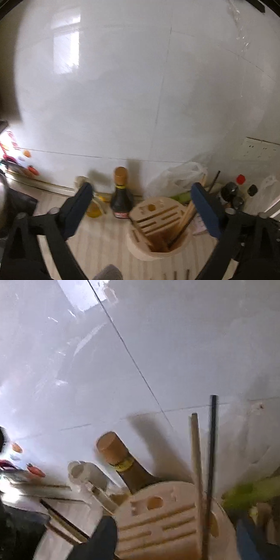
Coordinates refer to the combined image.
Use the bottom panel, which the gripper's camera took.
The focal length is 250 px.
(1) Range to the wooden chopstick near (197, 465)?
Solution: 17.9 centimeters
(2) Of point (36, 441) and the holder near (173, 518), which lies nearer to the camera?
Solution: The holder near (173, 518)
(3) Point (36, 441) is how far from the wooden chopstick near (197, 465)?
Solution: 41.5 centimeters
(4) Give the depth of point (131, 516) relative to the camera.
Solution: 26.6 centimeters
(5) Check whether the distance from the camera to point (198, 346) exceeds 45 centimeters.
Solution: No
